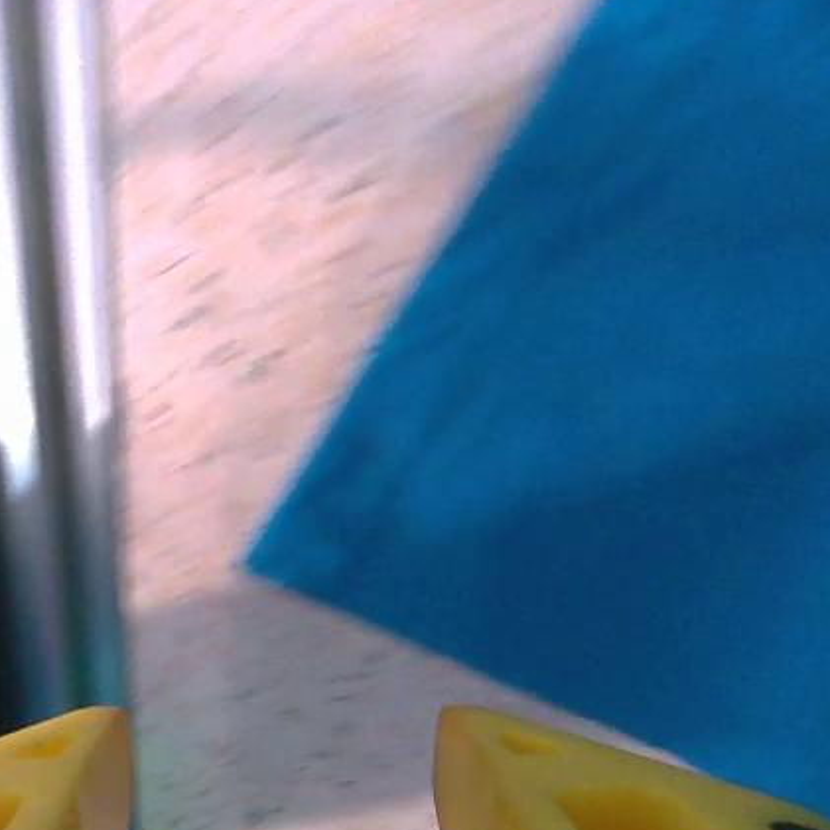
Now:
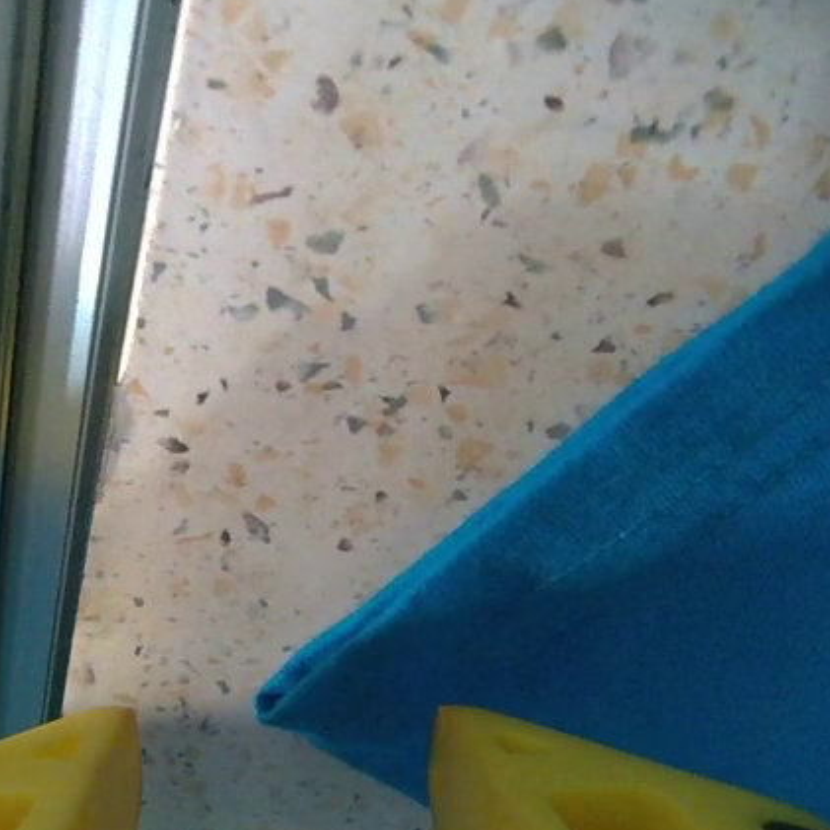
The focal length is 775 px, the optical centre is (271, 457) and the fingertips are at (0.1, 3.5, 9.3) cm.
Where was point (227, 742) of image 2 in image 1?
[245, 607]
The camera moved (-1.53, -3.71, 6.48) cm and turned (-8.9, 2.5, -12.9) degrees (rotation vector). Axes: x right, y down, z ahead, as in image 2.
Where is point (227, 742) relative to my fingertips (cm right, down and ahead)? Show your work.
In image 1: (245, 607)
Lens distortion: small
Without the rotation = (245, 607) rotated by (8.9, -2.5, 12.9) degrees = (193, 473)
Shift in y = 473 − 742 = -269 px
Pixels from centre = 473 − 457 = 16 px
Depth = (focal length × move down − pixels from centre × move ahead) / shift = (775 × (-3.71) − 16 × 6.48) / (-269) = (-2875.25 − 103.68) / (-269) = -2978.93 / (-269) = 11.1 cm
Right of the camera = (x − centre x) × depth / focal length = (227 − 271) × 11.1 / 775 = -0.6 cm
Down from the camera = (y − centre y) × depth / focal length = (742 − 457) × 11.1 / 775 = 4.1 cm
From the fingertips = (right, down, depth) − fingertips = (-0.6, 4.1, 11.1) − (0.1, 3.5, 9.3) = (-0.7, 0.6, 1.8) cm
Between the fingers? maybe
